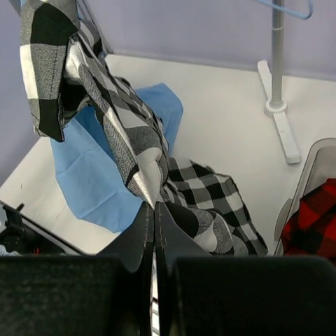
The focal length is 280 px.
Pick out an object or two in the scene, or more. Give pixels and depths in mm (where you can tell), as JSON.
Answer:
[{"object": "black-and-white check shirt", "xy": [119, 126]}, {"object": "clear container", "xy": [322, 151]}, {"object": "plain light blue shirt", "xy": [95, 165], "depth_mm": 534}]

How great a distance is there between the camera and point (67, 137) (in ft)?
1.61

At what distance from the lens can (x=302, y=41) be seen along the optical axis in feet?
2.44

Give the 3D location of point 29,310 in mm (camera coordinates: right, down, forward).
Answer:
(-16, 16, 30)

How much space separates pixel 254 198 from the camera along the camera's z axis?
65.2cm

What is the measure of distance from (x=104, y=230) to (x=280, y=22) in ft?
2.02

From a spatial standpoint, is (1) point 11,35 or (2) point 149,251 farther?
(1) point 11,35

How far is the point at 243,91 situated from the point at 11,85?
737mm

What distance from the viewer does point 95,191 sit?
569mm

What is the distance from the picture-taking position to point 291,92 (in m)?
0.79

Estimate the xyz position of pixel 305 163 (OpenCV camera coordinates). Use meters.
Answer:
(0.325, -0.011, 0.661)

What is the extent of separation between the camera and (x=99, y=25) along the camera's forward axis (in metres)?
1.05

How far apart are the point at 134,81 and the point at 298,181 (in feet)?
2.14

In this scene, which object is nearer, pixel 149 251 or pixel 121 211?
pixel 149 251

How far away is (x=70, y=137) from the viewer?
0.49 m

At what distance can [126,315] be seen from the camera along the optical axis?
5.1cm

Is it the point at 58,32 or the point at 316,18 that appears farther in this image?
the point at 316,18

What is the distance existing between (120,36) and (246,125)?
0.62m
